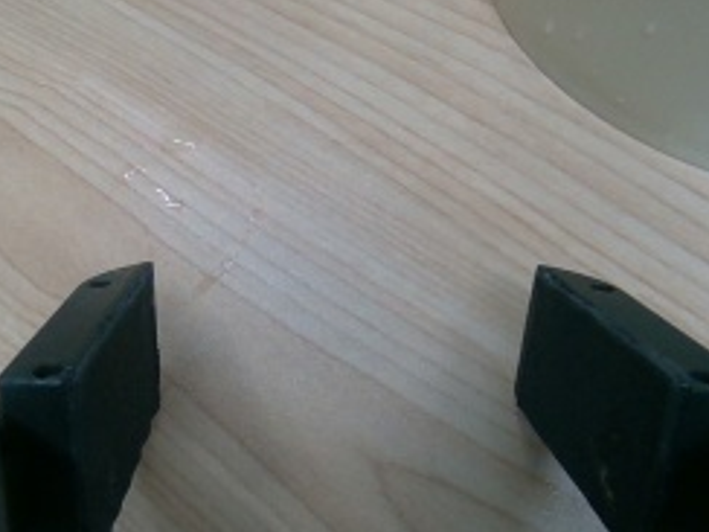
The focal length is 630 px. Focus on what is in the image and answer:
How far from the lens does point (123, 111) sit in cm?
13.5

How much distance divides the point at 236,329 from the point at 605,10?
0.10 m

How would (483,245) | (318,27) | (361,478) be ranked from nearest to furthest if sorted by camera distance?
(361,478) → (483,245) → (318,27)

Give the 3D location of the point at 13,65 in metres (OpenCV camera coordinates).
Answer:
(-0.079, -0.047, 0.139)

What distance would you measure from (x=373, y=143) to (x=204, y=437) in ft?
0.23

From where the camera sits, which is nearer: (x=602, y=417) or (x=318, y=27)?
(x=602, y=417)

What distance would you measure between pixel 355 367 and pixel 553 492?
36mm

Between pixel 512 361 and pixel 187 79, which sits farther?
pixel 187 79

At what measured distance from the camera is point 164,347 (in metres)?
0.11

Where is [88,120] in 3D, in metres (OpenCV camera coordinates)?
(-0.058, -0.032, 0.132)

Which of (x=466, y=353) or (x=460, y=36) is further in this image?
(x=460, y=36)

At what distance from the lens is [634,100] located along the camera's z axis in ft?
0.46

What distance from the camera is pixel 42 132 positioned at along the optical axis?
129 millimetres

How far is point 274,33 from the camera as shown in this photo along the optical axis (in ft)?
0.50

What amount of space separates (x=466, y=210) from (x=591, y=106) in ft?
0.14

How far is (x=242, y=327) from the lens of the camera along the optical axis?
0.11 m

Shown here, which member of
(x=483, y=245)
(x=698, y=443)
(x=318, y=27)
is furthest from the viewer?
(x=318, y=27)

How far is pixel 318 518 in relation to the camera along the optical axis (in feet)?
0.31

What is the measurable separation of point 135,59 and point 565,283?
0.11 meters

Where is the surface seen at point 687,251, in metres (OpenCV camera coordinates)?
(0.063, -0.003, 0.129)

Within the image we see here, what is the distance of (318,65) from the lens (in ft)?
0.48

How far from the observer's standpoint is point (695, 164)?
14.0 centimetres
